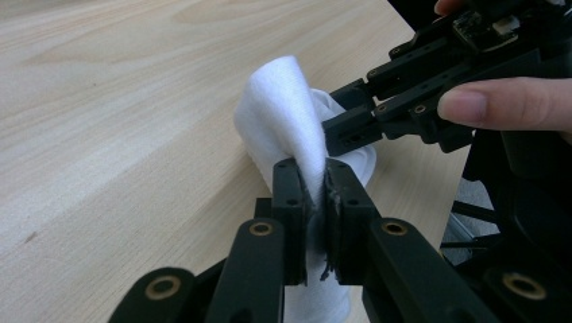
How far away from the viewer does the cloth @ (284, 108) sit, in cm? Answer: About 9.0 centimeters.
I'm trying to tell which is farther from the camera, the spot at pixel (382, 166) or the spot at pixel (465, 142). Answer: The spot at pixel (382, 166).
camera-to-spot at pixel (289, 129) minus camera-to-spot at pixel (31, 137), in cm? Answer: About -4.0 centimeters.
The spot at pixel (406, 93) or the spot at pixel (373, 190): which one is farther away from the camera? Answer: The spot at pixel (373, 190).
